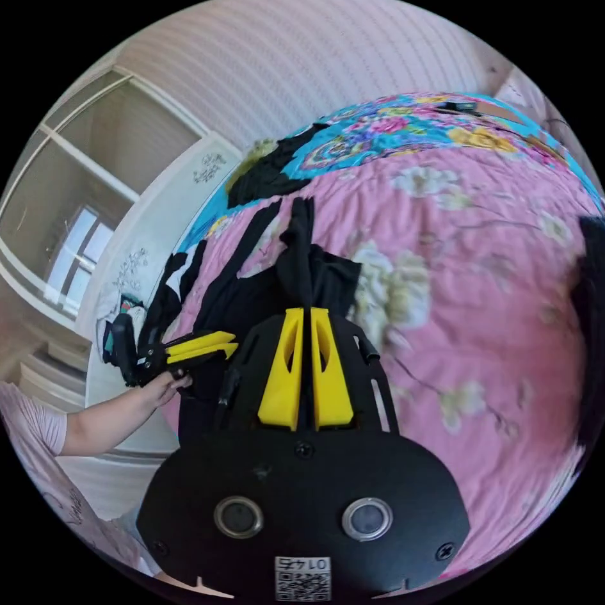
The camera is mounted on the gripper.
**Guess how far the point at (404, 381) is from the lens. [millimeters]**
About 172 millimeters from the camera.

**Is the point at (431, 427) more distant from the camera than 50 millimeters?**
Yep.

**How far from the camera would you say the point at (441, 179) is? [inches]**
Maybe 9 inches.

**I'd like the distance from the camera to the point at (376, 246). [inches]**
Close to 11 inches.

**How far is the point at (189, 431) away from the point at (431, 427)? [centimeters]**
Around 49 centimeters, point to point.

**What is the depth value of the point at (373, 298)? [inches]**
9 inches.

